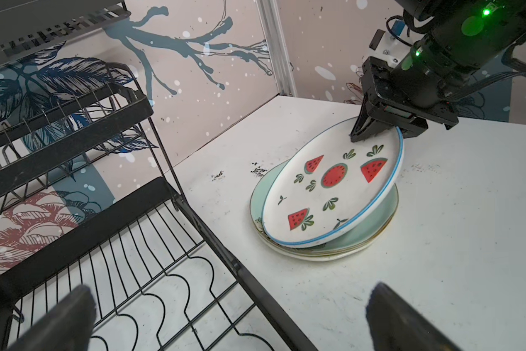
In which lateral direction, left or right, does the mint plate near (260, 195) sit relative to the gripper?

right

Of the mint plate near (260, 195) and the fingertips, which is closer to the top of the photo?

the mint plate near (260, 195)

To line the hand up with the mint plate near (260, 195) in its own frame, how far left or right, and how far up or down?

right: 0.06 m, down: 0.19 m

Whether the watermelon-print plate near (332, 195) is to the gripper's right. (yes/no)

yes

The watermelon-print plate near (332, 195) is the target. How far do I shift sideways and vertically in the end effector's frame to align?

right: 0.14 m, down: 0.14 m

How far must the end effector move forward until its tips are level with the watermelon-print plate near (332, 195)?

approx. 0.23 m

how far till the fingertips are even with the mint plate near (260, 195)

approx. 0.30 m

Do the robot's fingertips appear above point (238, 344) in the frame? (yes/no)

yes

